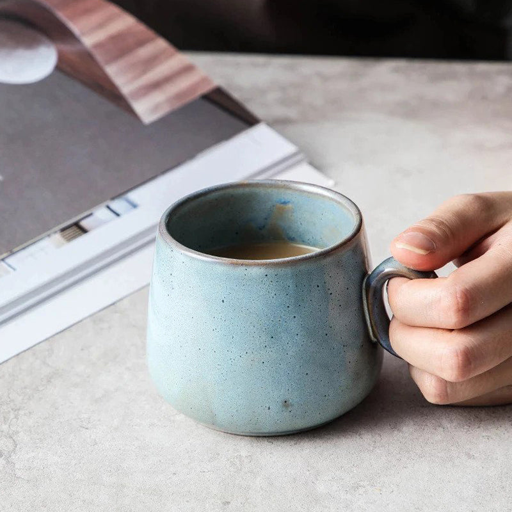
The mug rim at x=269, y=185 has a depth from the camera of 52 centimeters.
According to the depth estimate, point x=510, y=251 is 49 centimeters from the camera.
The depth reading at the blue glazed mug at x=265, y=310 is 46 centimeters.
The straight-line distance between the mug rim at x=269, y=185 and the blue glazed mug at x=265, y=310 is 8 centimeters.
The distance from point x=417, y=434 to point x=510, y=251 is 9 centimeters.
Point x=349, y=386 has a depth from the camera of 49 centimeters.
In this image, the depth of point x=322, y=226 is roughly 52 centimeters.
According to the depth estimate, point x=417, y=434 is 50 centimeters from the camera.
